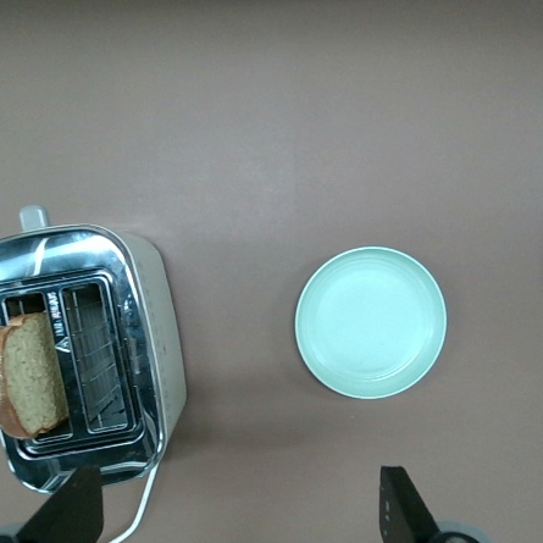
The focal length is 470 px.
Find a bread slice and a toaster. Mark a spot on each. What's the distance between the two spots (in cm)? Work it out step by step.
Bread slice: at (20, 354), depth ≈ 40.9 cm
Toaster: at (99, 283), depth ≈ 42.9 cm
Offset in the image plane ≈ 8.8 cm
Depth offset = 42.9 − 40.9 = 2.0 cm
Distance = √(offset in the image plane² + depth offset²) = √(8.8² + 2.0²) = 9.0 cm
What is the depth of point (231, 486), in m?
0.64
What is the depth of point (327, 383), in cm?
61.5
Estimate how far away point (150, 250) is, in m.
0.56
